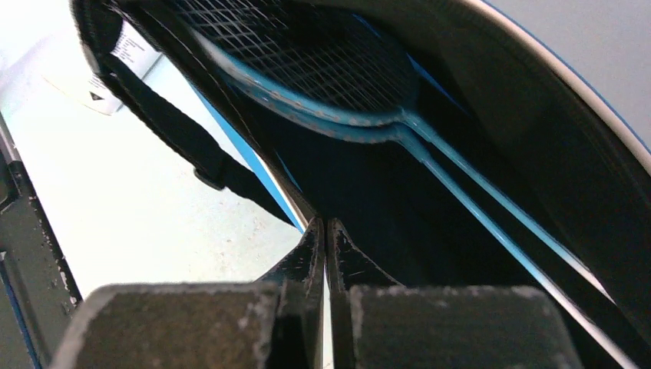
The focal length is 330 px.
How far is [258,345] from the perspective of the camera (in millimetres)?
31

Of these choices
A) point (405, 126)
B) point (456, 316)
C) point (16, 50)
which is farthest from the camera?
point (16, 50)

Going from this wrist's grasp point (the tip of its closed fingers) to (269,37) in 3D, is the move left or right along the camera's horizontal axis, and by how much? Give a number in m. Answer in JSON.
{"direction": "left", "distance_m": 0.029}

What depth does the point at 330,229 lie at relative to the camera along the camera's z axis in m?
0.125

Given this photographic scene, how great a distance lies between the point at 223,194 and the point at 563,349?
0.304 m

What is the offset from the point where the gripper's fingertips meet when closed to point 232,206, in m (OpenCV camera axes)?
(-0.087, 0.002, 0.156)

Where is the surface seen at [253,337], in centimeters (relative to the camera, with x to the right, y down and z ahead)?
(-0.7, 1.4, 3.1)

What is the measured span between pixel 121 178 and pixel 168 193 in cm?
5.8

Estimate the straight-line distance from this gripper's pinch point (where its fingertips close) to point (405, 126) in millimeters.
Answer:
85

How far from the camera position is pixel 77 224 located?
0.334 metres

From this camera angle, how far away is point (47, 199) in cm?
34.6

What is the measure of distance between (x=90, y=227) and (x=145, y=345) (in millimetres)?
375

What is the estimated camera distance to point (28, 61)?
0.381 metres

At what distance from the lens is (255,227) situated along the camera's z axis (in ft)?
0.979

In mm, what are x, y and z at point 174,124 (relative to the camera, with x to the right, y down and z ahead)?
(-71, -28, 152)

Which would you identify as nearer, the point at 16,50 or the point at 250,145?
the point at 250,145

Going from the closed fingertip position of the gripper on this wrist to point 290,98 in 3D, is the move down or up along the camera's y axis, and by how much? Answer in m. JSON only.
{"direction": "up", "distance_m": 0.058}

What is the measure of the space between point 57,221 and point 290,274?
373mm

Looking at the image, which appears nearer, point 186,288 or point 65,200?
point 186,288

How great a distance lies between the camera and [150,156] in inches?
13.01

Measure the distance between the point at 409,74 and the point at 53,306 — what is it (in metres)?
0.391

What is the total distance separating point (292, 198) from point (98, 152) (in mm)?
302

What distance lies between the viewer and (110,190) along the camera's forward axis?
33.4 cm

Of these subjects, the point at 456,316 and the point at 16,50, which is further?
the point at 16,50

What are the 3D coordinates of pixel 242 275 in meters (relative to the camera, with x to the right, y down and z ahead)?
(-0.077, 0.081, 0.294)

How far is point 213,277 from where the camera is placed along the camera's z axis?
0.980 feet

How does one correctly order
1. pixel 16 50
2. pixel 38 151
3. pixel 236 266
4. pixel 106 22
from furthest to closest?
pixel 16 50, pixel 38 151, pixel 236 266, pixel 106 22
